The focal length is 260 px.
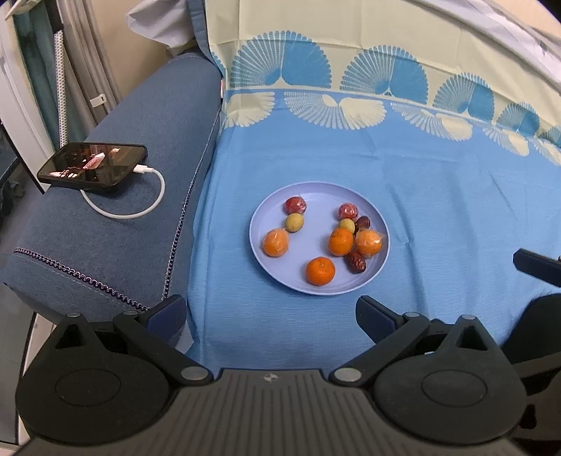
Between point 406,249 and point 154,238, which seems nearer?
point 154,238

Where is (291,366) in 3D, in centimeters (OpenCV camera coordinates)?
(2.2, 15.5, 27.7)

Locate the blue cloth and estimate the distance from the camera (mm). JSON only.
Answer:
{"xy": [438, 196], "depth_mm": 425}

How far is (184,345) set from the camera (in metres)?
0.275

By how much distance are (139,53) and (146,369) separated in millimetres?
1062

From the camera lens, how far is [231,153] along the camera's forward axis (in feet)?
1.689

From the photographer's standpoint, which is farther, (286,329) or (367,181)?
(367,181)

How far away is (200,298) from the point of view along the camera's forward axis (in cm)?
31.5

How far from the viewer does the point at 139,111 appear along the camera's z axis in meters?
0.359

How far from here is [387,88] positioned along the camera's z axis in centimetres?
60.7

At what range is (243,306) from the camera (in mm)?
321

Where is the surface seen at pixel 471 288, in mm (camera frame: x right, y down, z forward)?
(304, 84, 308)

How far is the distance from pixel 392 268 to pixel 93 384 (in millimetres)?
369

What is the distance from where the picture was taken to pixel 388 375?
56 millimetres

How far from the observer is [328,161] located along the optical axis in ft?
1.638

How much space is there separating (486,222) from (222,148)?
0.563m

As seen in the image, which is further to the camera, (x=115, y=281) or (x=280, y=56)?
(x=280, y=56)

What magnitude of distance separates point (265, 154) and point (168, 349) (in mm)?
489
